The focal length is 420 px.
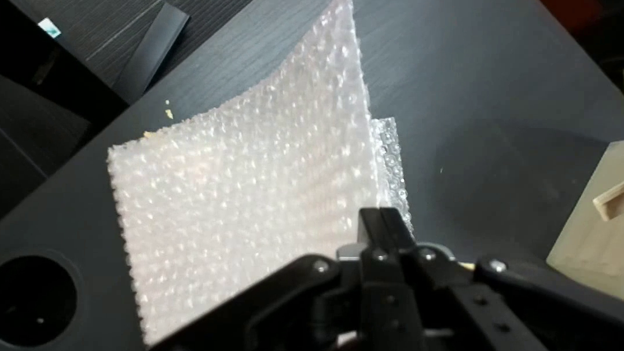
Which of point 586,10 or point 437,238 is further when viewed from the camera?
point 586,10

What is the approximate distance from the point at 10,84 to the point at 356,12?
1.093 meters

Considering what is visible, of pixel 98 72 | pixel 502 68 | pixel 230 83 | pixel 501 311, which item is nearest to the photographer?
pixel 501 311

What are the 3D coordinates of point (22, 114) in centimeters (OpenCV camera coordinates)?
(-76.0, -16.0, 110.1)

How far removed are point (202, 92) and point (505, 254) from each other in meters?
0.322

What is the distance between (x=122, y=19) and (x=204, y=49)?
98.7 cm

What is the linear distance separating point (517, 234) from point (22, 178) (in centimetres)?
116.6

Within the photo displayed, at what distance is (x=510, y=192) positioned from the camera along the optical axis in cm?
41.7

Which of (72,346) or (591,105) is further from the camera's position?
(591,105)

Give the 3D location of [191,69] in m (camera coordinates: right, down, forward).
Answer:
(-0.107, -0.094, 0.377)

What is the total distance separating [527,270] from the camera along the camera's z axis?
119 mm

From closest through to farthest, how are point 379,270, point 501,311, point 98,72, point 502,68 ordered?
point 501,311, point 379,270, point 502,68, point 98,72

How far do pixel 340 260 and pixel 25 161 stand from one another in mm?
1224

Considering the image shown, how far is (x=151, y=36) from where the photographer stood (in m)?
1.073

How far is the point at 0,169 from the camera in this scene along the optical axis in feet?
3.548

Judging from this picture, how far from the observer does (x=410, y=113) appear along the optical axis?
406 mm

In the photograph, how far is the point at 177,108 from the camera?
372 millimetres

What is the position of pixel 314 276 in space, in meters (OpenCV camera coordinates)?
(0.001, 0.027, 0.114)

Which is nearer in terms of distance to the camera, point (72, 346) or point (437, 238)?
point (72, 346)

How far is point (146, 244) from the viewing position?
33.9 centimetres

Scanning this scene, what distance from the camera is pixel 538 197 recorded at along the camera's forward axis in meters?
0.422

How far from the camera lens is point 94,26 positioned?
1.198m

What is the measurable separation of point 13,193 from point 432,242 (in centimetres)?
111.8
